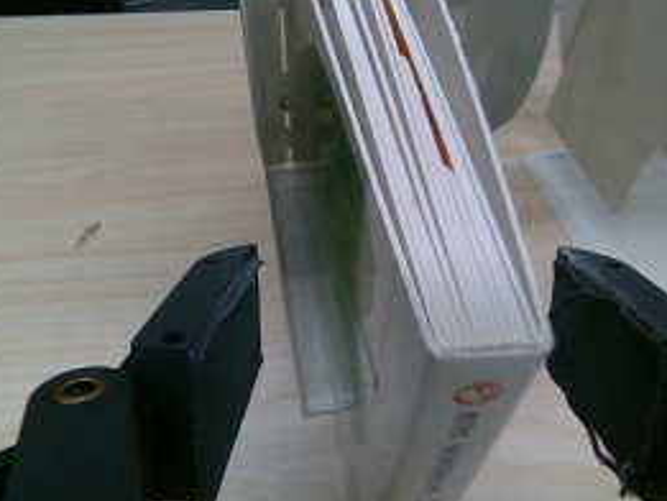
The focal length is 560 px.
How far does the camera sit from the white book at (433, 287) in millimetres?
Answer:
approximately 72 millimetres
camera to the point at (302, 371) distance pls
I need it in millimetres.
Answer:
approximately 207 millimetres
Judging from the image, how far is the white book at (433, 287) from the point at (144, 198) in millimetres?
Answer:
approximately 224 millimetres
